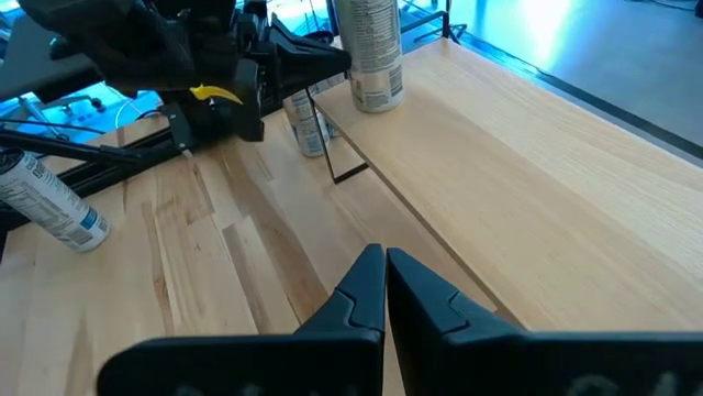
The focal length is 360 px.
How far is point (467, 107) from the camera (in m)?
0.36
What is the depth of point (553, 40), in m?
2.26
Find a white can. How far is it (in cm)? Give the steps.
Pixel: (35, 191)
Endpoints: (34, 221), (62, 182)
Size in the image = √((62 − 34)² + (221 − 182)²) = 48 px
Physical size ≈ 6.0 cm
Distance from the camera = focal length × physical size / size in the image = 360 × 6.0 / 48 = 45.0 cm
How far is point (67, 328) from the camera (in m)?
0.44
